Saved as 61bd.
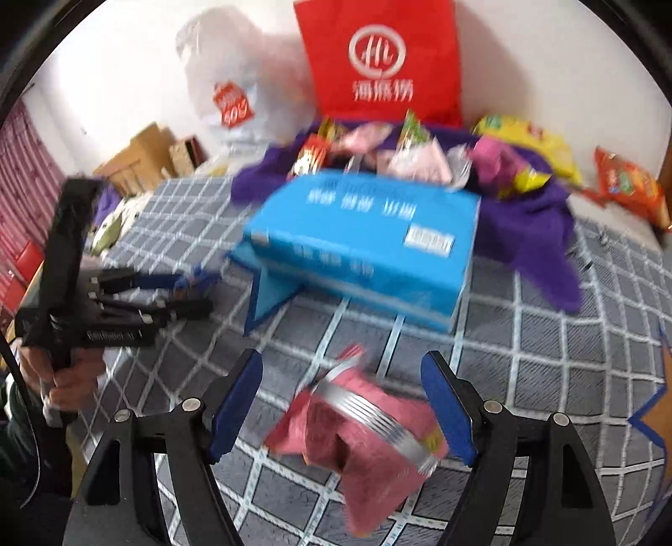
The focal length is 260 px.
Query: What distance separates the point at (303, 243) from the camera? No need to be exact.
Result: 16 centimeters
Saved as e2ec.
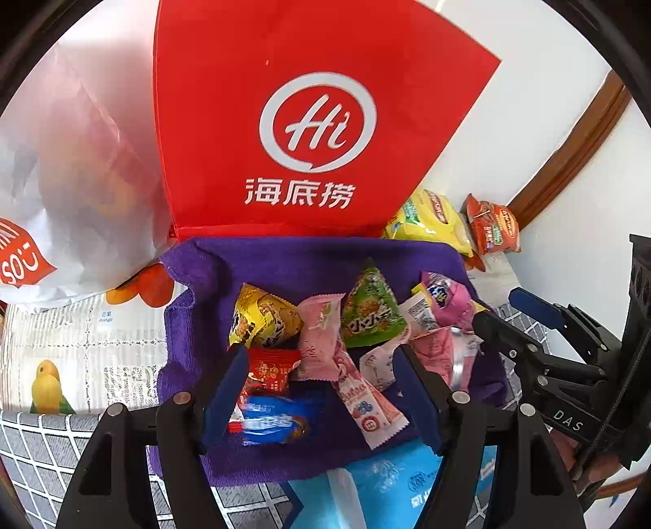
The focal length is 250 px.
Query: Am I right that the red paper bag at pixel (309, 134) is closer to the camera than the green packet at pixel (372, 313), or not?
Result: Yes
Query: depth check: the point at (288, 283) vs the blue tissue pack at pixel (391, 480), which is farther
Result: The point at (288, 283)
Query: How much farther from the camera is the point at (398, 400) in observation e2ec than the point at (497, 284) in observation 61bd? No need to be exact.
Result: 4 centimeters
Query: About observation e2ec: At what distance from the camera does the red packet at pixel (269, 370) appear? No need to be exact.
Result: 17 centimeters
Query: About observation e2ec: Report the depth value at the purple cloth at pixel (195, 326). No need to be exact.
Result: 17 centimeters
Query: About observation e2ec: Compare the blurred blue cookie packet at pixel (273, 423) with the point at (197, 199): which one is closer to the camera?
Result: The blurred blue cookie packet at pixel (273, 423)
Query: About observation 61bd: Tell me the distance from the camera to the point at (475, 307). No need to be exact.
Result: 17 centimeters
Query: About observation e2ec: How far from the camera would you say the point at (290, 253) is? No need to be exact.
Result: 25 centimeters
